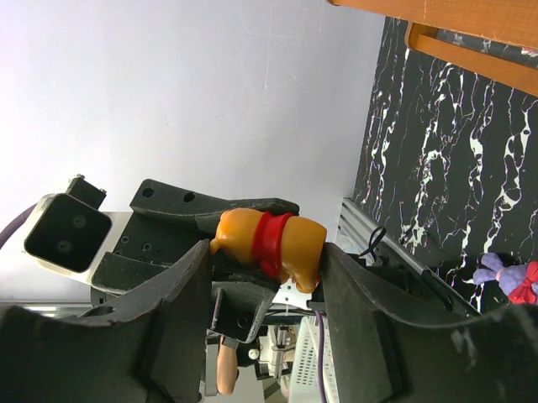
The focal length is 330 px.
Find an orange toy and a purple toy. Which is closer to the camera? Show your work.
Orange toy: pixel (284, 243), depth ~ 12.7 cm
Purple toy: pixel (518, 279), depth ~ 29.1 cm
Depths: 12.7 < 29.1
Closer: orange toy
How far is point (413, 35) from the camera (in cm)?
46.1
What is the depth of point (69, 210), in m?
0.21
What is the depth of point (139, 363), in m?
0.06
